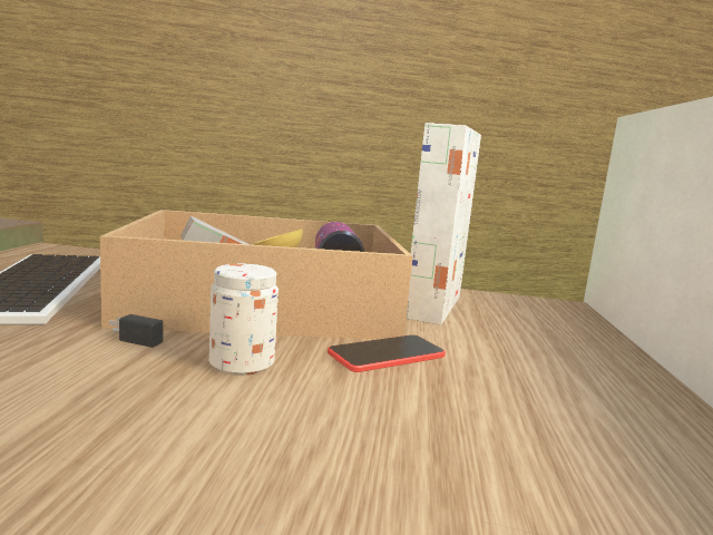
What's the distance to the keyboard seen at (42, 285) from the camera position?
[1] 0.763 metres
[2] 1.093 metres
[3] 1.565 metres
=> [1]
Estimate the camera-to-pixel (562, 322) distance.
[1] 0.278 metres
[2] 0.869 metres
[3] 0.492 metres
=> [2]
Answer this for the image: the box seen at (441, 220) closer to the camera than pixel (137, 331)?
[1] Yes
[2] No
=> [2]
